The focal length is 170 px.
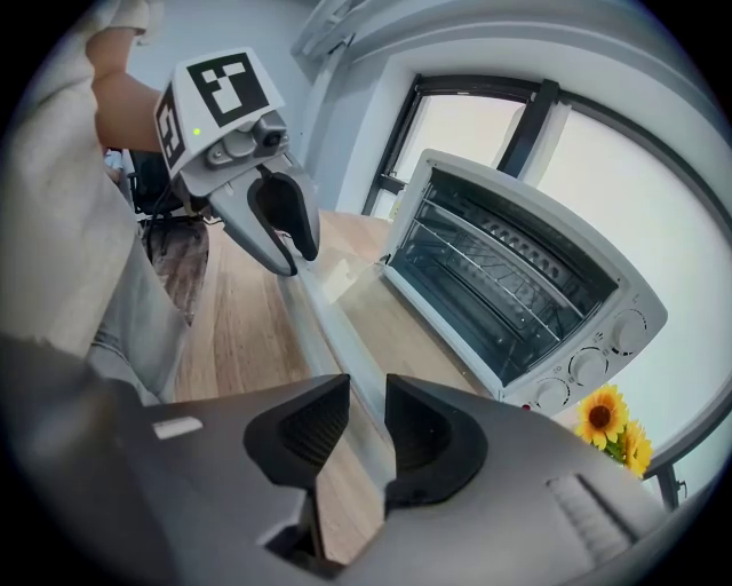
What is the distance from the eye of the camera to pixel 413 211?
302 mm

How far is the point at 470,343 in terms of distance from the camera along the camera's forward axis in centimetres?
28.3

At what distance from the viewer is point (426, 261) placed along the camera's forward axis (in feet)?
1.453

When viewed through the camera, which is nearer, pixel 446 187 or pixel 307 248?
pixel 307 248

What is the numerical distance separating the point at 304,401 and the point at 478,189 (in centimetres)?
31.1

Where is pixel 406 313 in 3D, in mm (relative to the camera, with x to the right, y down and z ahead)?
(72, 44, 321)

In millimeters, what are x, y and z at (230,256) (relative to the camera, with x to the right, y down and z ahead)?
(-254, -61, 265)

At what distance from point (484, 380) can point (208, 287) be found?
444mm

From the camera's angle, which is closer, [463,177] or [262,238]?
[262,238]

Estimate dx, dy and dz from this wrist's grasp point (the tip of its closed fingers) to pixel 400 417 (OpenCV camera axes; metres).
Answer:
(0.025, 0.017, -0.025)

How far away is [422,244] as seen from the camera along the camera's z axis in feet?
1.252

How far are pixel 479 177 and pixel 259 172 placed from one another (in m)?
0.264

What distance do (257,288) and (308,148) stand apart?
1.670 meters

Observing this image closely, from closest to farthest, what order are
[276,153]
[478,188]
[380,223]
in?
1. [276,153]
2. [478,188]
3. [380,223]

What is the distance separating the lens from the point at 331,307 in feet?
0.488

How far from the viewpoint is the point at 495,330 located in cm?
35.8

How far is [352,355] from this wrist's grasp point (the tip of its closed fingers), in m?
0.022

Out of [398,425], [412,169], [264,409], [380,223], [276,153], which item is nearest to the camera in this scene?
[264,409]

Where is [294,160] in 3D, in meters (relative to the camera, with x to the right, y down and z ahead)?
(-0.076, -0.134, 0.146)

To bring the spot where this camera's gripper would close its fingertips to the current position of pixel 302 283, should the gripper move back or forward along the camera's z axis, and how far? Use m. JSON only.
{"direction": "forward", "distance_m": 0.049}

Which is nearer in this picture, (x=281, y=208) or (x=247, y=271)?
(x=281, y=208)

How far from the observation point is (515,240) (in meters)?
0.306

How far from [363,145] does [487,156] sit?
80.6 cm

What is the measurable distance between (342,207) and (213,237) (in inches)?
44.93

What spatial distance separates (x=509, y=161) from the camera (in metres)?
0.552

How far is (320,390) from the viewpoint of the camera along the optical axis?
76mm

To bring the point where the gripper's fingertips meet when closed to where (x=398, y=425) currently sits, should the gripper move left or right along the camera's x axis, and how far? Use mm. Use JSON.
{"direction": "right", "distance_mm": 24}
